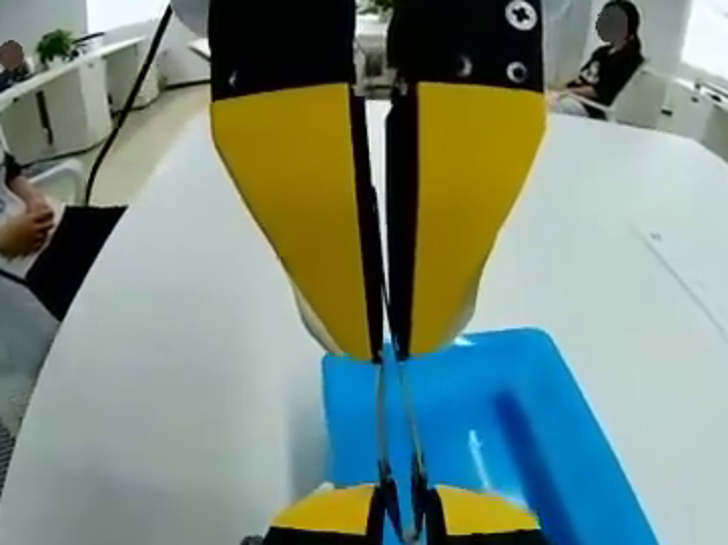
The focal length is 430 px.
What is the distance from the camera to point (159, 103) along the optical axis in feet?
12.231

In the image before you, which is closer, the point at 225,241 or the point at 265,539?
the point at 265,539

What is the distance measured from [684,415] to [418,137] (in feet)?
0.947

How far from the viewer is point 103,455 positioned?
201mm

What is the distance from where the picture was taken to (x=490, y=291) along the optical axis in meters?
0.325

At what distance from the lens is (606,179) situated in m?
0.525

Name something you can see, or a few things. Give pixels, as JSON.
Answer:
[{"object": "thin metal tweezers", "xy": [390, 427]}]

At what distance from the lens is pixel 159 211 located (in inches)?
16.82

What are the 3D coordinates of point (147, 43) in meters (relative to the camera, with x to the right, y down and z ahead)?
(-2.128, -2.203, 3.254)

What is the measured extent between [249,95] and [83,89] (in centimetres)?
358.3

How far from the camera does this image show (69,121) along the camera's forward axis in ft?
8.629

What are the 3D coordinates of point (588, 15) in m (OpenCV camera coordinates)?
(2.142, -2.646, 3.234)

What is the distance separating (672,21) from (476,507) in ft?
16.061

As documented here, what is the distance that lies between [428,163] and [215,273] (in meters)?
0.309

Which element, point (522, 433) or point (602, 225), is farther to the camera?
point (602, 225)

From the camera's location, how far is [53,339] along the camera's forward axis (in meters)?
0.280

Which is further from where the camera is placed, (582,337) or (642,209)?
(642,209)

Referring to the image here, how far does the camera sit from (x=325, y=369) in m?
0.196
